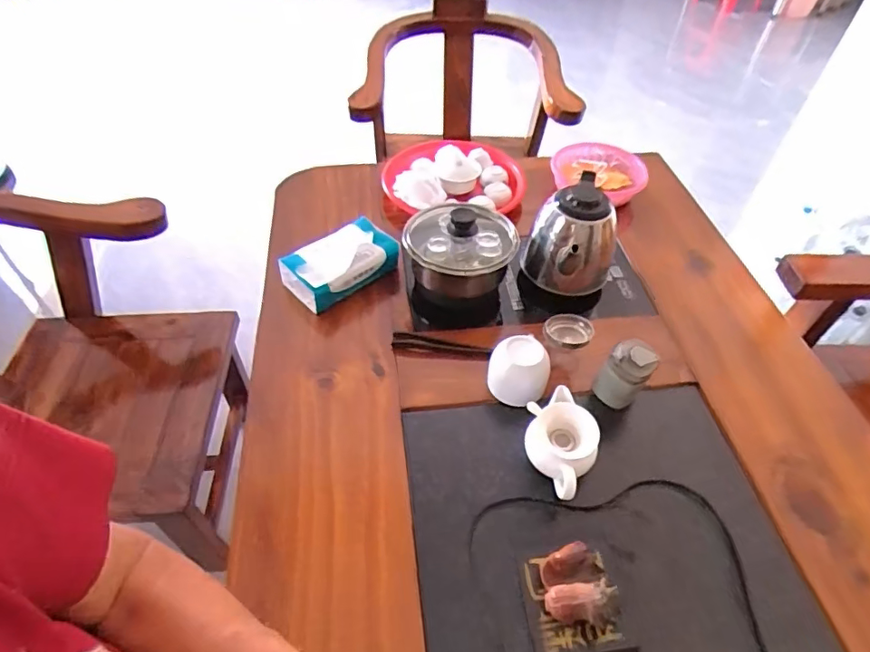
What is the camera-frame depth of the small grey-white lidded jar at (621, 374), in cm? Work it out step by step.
Edge pixels: (644, 343), (603, 404)
Actual span across the view ≈ 9.2 cm
Span in the image = √((644 − 603)² + (404 − 343)²) = 73 px
Focal length ≈ 530 px
Depth = focal length × actual span / span in the image = 530 × 9.2 / 73 = 66.8 cm
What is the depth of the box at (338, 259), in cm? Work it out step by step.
Edge pixels: (290, 292), (388, 234)
Actual span across the view ≈ 17.3 cm
Span in the image = √((388 − 290)² + (292 − 234)²) = 114 px
Depth = focal length × actual span / span in the image = 530 × 17.3 / 114 = 80.4 cm
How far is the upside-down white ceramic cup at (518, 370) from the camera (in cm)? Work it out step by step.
Edge pixels: (518, 335), (518, 407)
Actual span across the view ≈ 9.2 cm
Span in the image = 407 − 335 = 72 px
Depth = focal length × actual span / span in the image = 530 × 9.2 / 72 = 67.7 cm
